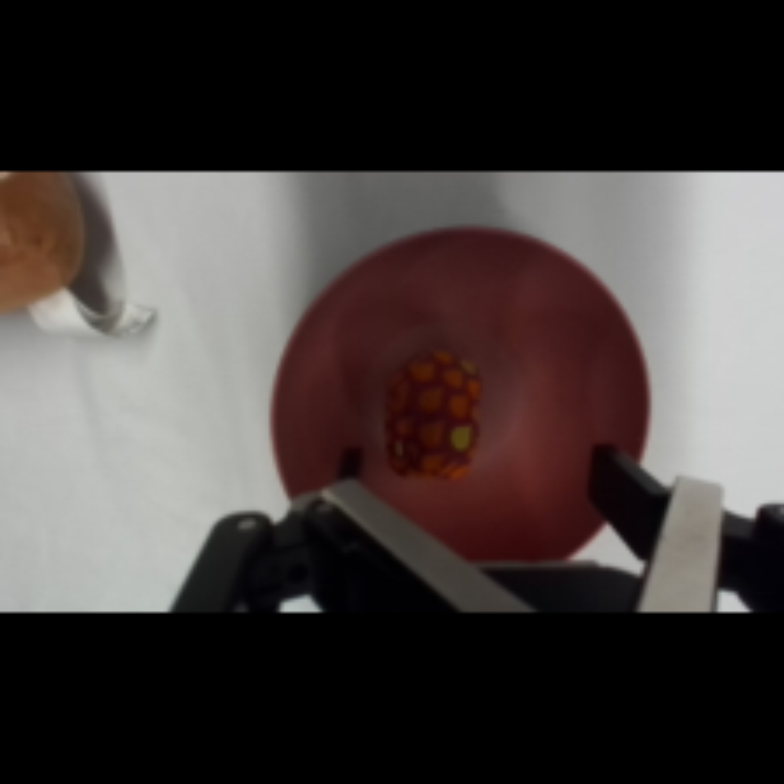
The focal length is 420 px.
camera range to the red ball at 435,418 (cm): 19.4
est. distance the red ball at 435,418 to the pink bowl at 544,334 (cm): 7.9
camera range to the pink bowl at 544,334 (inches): 8.8
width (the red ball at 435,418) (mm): 43
